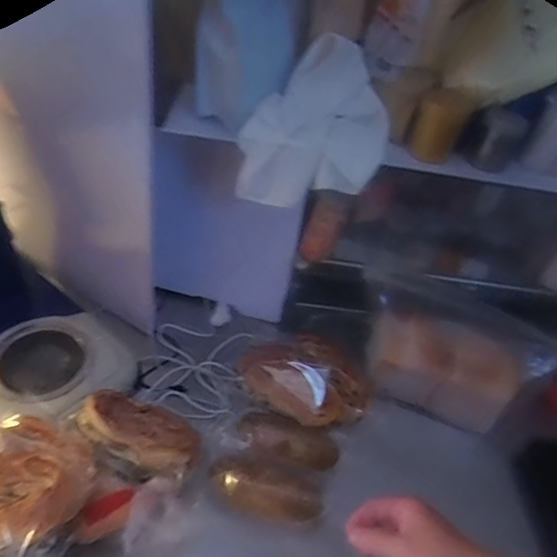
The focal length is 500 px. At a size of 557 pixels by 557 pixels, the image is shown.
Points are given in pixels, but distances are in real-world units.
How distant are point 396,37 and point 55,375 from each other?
26.25 inches

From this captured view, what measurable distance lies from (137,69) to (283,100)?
18.0cm

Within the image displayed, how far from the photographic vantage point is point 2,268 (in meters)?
0.763

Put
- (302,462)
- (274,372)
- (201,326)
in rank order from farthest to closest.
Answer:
(201,326) > (274,372) > (302,462)

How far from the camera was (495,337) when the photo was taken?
0.751 metres

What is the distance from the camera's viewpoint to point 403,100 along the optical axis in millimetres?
681

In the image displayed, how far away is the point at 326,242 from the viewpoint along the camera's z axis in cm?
81.7

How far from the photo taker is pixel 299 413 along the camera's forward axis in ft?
2.395

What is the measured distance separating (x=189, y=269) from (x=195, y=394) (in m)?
0.220

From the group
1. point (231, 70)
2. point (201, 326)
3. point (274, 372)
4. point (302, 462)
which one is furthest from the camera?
point (201, 326)

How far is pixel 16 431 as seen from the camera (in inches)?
24.43

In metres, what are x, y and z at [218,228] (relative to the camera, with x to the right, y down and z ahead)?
(-0.099, -0.084, 0.839)

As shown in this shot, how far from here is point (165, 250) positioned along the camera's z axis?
865 millimetres

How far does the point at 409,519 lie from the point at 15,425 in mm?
474

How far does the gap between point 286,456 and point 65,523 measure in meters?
0.280

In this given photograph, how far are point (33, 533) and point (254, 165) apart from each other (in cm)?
48.2

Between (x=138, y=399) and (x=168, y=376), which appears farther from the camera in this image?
(x=168, y=376)

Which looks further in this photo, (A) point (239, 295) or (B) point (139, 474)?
(A) point (239, 295)

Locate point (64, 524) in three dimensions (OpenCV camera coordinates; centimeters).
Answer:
(-23.5, 27.1, 55.7)

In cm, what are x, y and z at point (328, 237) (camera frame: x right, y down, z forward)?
(8.1, -6.6, 81.2)

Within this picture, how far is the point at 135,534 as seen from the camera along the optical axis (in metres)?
0.574

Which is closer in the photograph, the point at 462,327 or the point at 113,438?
the point at 113,438

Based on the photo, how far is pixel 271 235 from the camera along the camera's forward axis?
82.4 cm
